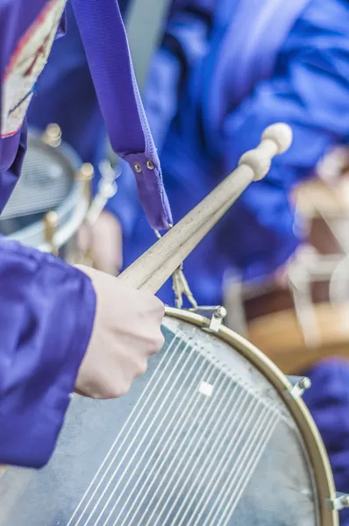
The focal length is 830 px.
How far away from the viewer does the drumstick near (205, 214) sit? around 60.5 cm
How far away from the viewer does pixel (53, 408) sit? around 46.4 cm
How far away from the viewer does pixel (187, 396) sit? around 61.4 cm
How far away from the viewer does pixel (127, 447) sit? around 58.4 cm
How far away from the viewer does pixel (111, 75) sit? around 56.7 cm
